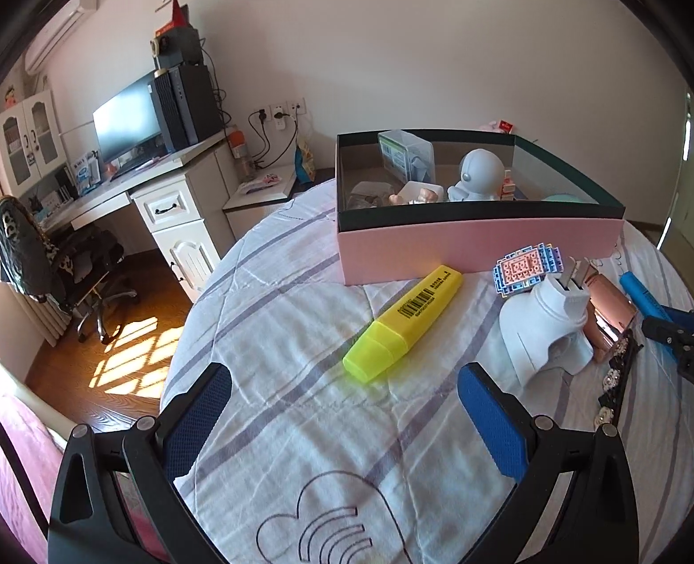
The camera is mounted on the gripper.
which one is more distant the spot at (434, 448) or the spot at (256, 102)
Format: JSON
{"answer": "spot at (256, 102)"}

which one is more distant the spot at (457, 196) or the spot at (212, 207)
Format: JSON
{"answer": "spot at (212, 207)"}

which one is more distant the spot at (278, 342) or the spot at (426, 97)
Format: JSON
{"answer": "spot at (426, 97)"}

Say the depth of the spot at (491, 446). (Unit: centimetres) Format: JSON
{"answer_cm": 7.1}

Give me the direct distance from the spot at (256, 102) to the spot at (491, 446). (Unit: centimetres) Format: JSON
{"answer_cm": 144.9}

